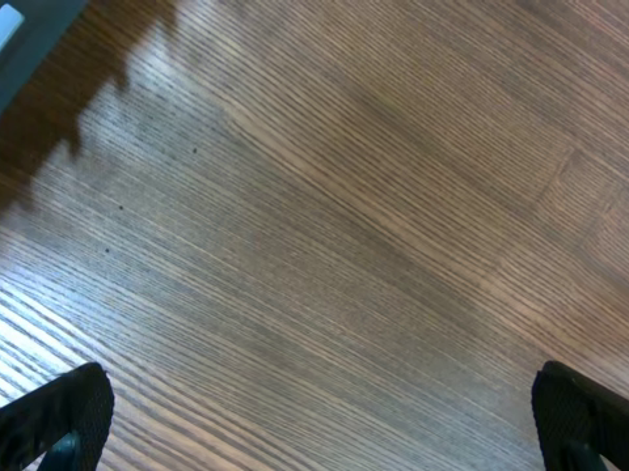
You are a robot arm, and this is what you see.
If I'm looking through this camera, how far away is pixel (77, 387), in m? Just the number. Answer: 0.084
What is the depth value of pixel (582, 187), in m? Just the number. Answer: 0.231
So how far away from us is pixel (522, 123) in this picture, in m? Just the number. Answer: 0.226
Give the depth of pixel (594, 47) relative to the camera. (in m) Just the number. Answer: 0.227
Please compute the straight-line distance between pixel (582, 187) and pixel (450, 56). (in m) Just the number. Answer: 0.103
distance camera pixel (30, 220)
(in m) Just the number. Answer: 0.207
